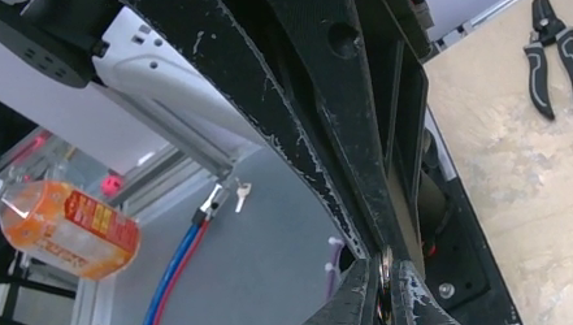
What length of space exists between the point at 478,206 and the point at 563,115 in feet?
0.390

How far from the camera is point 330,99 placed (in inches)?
6.03

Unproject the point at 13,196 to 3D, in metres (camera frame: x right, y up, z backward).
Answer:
(-0.331, -0.044, -0.770)

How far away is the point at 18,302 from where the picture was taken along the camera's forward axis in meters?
2.756

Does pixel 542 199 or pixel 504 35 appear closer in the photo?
pixel 542 199

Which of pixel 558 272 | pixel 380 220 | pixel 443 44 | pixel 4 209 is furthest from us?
pixel 4 209

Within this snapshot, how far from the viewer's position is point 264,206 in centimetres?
71.5

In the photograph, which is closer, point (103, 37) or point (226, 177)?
point (103, 37)

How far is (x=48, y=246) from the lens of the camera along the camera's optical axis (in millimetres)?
777

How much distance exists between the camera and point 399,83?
180mm

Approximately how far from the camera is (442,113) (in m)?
0.609

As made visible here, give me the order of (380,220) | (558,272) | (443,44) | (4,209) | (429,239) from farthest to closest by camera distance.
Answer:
(4,209) → (443,44) → (429,239) → (558,272) → (380,220)

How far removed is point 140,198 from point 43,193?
0.188 m

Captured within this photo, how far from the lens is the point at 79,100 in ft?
3.197

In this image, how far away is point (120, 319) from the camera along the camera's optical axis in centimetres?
77.8

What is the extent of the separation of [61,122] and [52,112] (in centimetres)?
2.7

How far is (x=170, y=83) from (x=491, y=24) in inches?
15.30

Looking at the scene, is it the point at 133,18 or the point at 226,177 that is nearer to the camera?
the point at 133,18

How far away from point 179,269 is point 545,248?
47.3cm

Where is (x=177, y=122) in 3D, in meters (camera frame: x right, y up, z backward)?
(-0.135, 0.050, -0.763)

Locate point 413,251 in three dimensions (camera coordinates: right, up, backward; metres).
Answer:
(0.039, -0.027, -0.170)

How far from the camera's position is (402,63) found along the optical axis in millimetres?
190

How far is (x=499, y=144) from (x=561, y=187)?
0.087 m
